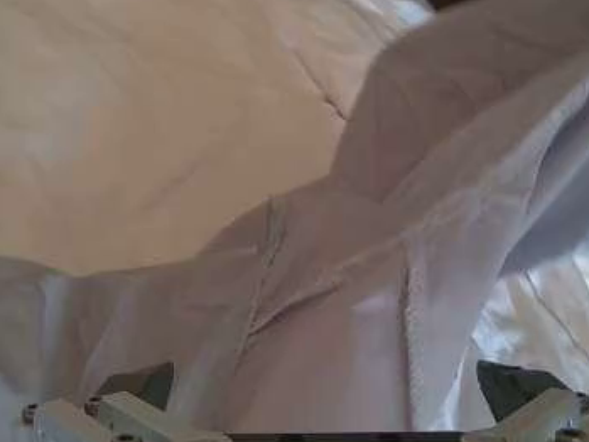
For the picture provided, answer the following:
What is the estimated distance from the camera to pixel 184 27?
682 millimetres

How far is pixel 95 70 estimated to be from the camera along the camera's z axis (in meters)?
0.52

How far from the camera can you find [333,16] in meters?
0.99

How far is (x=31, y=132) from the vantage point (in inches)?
16.55

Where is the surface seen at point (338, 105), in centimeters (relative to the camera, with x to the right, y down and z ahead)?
(5.8, -15.2, 87.8)

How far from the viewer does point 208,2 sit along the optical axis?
0.77m

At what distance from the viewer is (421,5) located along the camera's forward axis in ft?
5.73

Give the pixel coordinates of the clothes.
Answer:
(508, 97)

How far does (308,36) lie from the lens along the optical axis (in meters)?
0.93

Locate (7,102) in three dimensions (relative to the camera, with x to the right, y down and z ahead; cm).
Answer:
(-18.1, -7.5, 41.9)

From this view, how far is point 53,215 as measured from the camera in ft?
1.28
